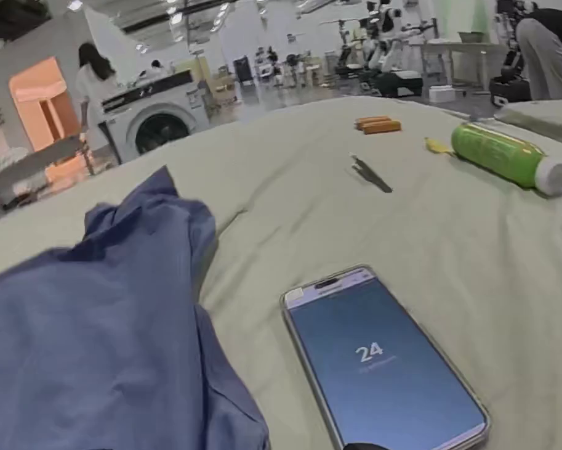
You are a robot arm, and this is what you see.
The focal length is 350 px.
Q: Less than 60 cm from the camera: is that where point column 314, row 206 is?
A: Yes
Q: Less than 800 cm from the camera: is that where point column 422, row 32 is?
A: Yes
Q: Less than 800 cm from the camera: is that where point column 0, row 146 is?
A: Yes
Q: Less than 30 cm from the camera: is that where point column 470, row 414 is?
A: Yes
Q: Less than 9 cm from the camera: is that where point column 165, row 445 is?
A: No
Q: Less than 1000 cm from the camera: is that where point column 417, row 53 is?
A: Yes
